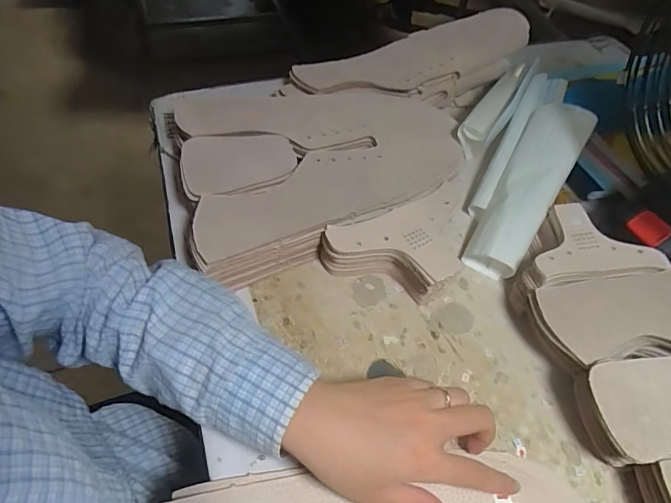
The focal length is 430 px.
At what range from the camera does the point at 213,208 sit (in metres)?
0.378

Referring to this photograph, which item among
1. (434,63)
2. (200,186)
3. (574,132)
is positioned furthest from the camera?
(434,63)

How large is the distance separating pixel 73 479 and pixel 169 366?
0.262ft

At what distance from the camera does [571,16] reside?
113.6cm

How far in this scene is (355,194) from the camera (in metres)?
0.394

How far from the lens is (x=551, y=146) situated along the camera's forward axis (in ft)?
1.430

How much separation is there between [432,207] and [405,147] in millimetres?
82

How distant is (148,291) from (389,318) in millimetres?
197

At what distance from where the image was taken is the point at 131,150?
73.48 inches

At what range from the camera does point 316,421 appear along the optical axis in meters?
0.259

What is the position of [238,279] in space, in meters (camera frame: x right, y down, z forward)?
(-0.085, 0.024, 0.377)

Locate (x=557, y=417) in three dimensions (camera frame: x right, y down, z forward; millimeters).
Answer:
(174, 131, 341)

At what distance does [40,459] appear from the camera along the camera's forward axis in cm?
19.6

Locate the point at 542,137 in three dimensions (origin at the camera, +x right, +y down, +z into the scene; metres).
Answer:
(0.215, -0.118, 0.450)

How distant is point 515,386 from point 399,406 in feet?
0.444

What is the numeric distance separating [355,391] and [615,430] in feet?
0.573

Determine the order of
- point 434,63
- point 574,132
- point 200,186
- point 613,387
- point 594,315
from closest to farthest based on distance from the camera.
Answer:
point 613,387
point 594,315
point 200,186
point 574,132
point 434,63

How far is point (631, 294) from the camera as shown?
0.348 m

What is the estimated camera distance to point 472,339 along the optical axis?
374mm

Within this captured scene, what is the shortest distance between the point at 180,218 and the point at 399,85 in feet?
0.960

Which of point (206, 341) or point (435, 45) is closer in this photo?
point (206, 341)

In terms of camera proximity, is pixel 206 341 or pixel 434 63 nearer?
pixel 206 341

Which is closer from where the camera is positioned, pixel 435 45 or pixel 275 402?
pixel 275 402
